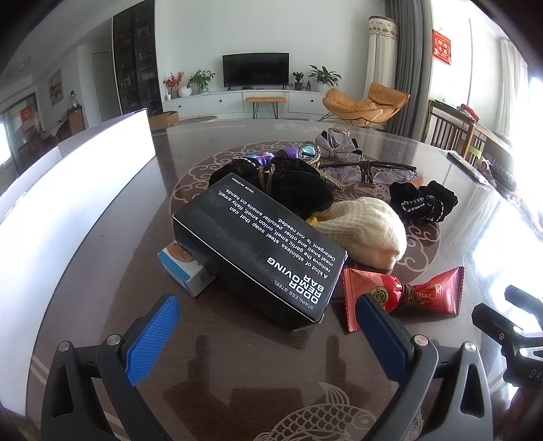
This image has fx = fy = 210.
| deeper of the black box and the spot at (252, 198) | the spot at (252, 198) |
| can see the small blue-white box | true |
